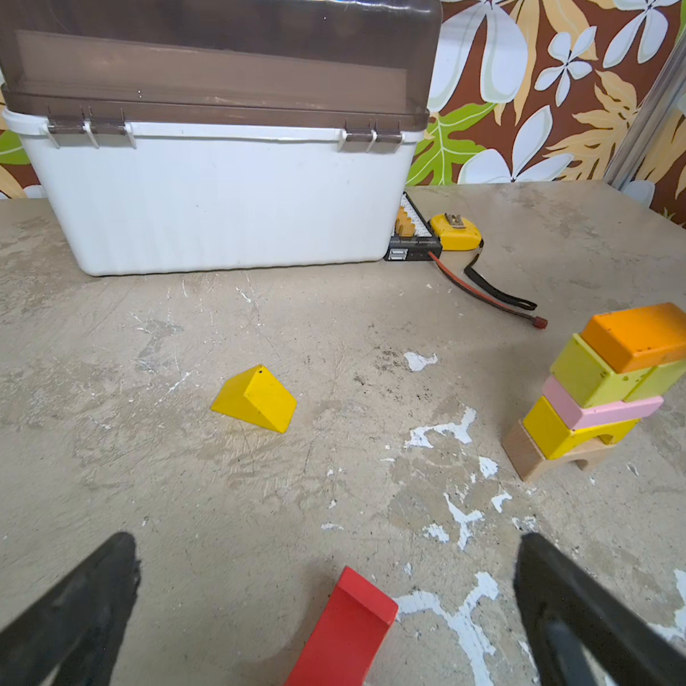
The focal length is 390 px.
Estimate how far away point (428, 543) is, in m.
0.231
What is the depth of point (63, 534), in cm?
21.4
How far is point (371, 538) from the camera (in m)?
0.231
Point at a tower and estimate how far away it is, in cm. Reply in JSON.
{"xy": [605, 386], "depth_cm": 20.5}
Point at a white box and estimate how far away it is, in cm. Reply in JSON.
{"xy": [219, 202], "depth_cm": 33.7}
